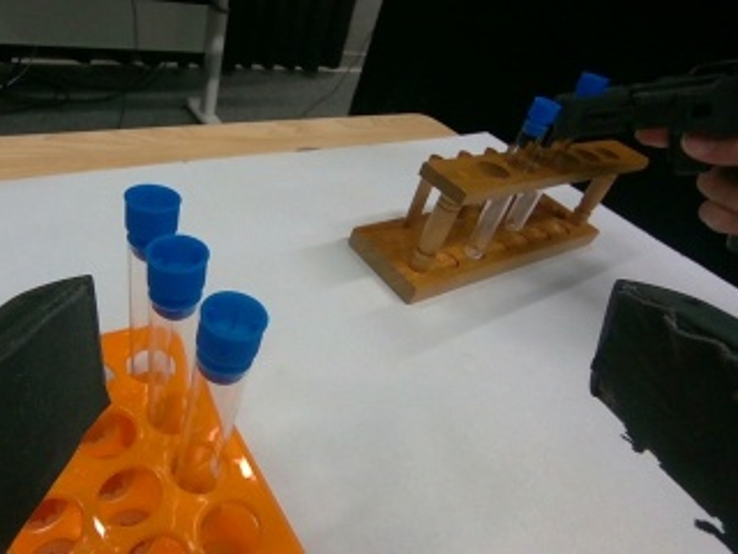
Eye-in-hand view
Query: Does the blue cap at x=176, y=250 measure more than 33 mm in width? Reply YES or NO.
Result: NO.
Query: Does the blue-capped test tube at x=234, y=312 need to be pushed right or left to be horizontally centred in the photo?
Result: Right.
